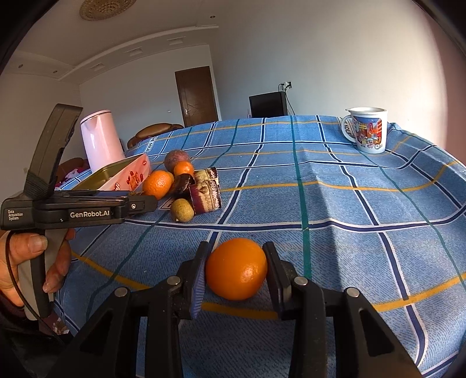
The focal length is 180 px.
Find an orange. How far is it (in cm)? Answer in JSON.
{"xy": [236, 265], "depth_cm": 8.8}
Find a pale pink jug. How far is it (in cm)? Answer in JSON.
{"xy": [104, 150], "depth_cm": 43.9}
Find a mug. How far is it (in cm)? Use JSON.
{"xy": [366, 130], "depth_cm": 28.2}
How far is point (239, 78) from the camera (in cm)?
245.2
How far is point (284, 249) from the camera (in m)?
0.13
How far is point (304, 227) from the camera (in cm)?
14.4
